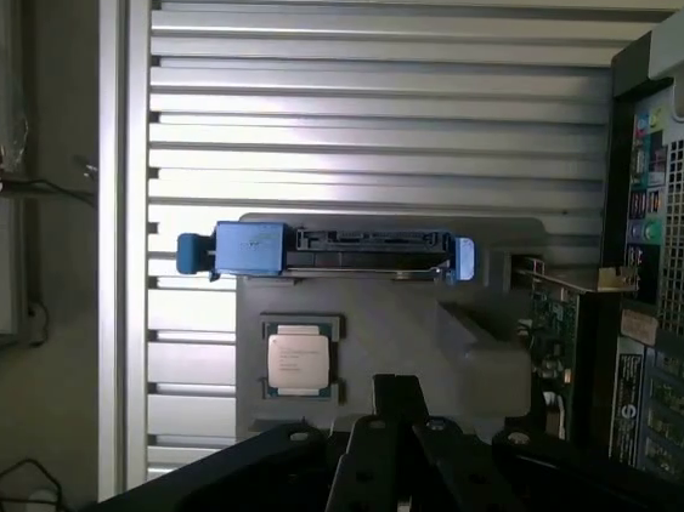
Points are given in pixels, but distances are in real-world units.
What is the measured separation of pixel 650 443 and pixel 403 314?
178 millimetres

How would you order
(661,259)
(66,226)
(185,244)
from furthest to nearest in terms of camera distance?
(66,226)
(661,259)
(185,244)

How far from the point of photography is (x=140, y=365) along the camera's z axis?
35.4 centimetres

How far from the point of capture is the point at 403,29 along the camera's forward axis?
1.096 feet

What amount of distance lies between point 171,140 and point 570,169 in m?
0.29

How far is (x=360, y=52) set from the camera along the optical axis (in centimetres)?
33.6

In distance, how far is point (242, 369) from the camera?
1.129 feet

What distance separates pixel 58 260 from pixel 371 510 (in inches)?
51.90

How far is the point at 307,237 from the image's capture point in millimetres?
191

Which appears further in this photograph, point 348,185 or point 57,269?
point 57,269

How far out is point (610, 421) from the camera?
0.32 meters

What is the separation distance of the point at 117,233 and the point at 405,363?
0.749 feet

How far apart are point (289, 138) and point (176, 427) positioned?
228mm

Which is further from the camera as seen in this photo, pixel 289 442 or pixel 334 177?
pixel 334 177

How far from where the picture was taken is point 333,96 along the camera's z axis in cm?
33.9

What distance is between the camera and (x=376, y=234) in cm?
18.9

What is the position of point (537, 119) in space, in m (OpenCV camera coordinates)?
(0.138, -0.096, 0.332)

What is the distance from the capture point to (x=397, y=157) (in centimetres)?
33.9

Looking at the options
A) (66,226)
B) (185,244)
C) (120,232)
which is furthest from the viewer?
(66,226)

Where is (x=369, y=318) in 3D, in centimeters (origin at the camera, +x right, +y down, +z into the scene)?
(2.0, 4.4, 33.8)

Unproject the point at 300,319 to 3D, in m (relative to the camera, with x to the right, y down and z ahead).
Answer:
(-0.028, 0.044, 0.330)

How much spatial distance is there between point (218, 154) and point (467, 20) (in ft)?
0.66

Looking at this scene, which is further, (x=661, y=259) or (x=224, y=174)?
(x=224, y=174)
